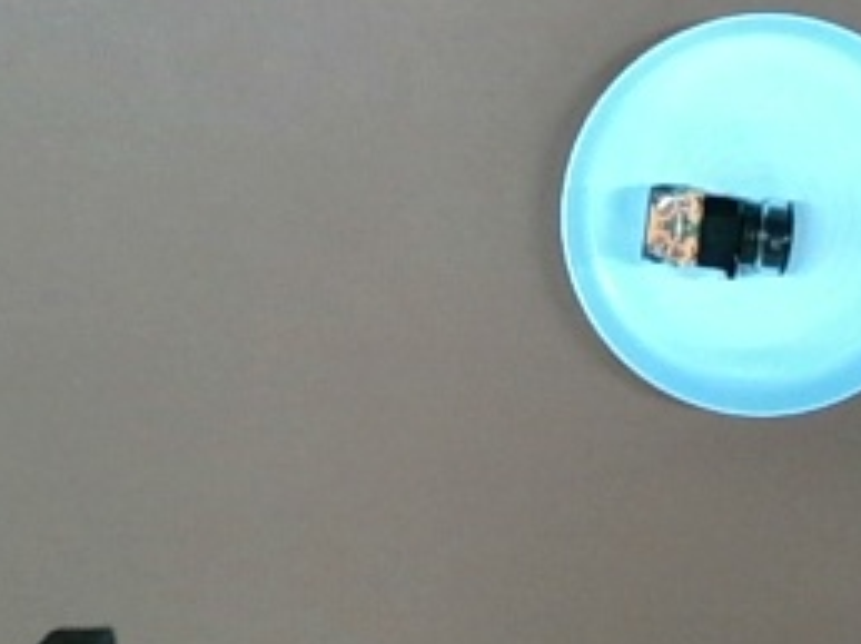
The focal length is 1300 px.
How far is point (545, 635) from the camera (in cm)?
63.4
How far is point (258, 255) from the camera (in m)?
0.62
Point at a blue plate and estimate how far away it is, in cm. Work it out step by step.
Location: (839, 125)
Edge pixels: (764, 15), (764, 415)
Size in the image = 415 − 15 = 400 px
True size ≈ 18.6 cm
Distance from the camera = focal length × true size ÷ size in the image = 1300 × 18.6 ÷ 400 = 60.5 cm
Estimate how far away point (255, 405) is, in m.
0.62
